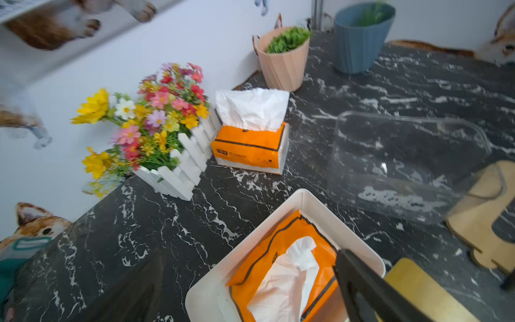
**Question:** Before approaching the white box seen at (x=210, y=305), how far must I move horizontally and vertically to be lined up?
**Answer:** left by 6.1 cm / down by 21.5 cm

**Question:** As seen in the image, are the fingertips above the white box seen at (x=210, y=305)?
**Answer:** yes

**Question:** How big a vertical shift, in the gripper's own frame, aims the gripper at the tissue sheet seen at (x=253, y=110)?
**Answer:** up by 0.6 cm

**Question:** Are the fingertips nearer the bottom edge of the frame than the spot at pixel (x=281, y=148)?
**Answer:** yes

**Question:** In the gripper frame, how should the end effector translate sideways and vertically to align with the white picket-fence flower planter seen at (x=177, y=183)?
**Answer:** left by 14.7 cm / down by 11.8 cm

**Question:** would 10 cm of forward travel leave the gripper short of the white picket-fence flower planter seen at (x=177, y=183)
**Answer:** yes

